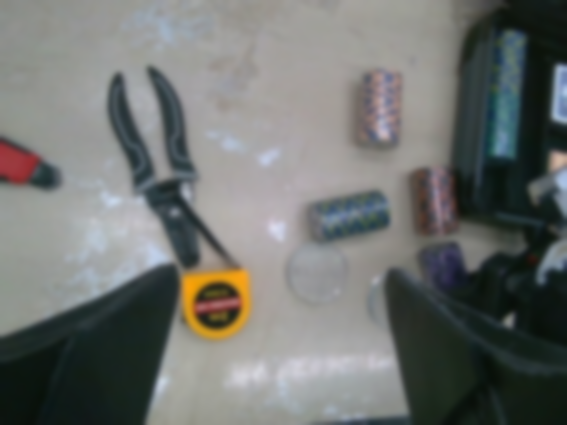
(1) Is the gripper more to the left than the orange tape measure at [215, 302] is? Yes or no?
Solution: no
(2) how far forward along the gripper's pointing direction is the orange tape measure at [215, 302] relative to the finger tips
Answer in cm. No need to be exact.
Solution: 8 cm
